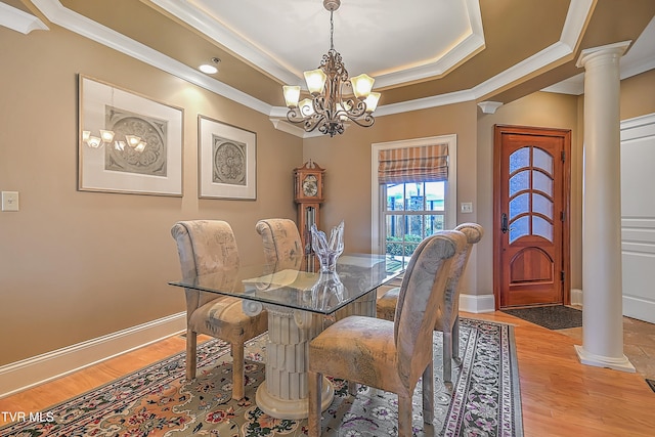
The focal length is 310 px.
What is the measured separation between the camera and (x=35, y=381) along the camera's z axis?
2008mm

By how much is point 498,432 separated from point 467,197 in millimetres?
2477

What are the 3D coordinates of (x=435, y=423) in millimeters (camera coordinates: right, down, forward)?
(568, 1077, 1650)

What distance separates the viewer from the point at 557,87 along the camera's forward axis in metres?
3.67

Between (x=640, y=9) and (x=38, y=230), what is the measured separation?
3.97m

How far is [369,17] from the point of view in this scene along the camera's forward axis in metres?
2.43

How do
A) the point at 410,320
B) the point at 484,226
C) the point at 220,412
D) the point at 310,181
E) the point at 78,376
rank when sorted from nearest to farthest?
the point at 410,320 → the point at 220,412 → the point at 78,376 → the point at 484,226 → the point at 310,181

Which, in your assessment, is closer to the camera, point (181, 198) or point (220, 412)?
point (220, 412)

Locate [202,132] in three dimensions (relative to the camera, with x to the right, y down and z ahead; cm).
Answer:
(-124, -85, 311)

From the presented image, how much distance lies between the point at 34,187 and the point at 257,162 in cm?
212

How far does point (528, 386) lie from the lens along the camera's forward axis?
6.62 feet

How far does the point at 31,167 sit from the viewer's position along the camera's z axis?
201 cm

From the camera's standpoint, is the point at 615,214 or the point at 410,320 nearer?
the point at 410,320

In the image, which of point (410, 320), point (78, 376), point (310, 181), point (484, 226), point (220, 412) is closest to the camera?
point (410, 320)

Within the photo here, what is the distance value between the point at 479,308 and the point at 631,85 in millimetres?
2795

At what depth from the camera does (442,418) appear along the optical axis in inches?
66.7

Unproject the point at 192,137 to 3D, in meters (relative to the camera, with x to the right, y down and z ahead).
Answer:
(-1.30, -0.78, 3.03)

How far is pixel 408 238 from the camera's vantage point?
3.96m

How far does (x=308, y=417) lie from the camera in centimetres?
155

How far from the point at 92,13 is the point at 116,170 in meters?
1.06

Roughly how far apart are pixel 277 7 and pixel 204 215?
6.39ft

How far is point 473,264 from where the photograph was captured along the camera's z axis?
3545 mm

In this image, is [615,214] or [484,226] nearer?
[615,214]
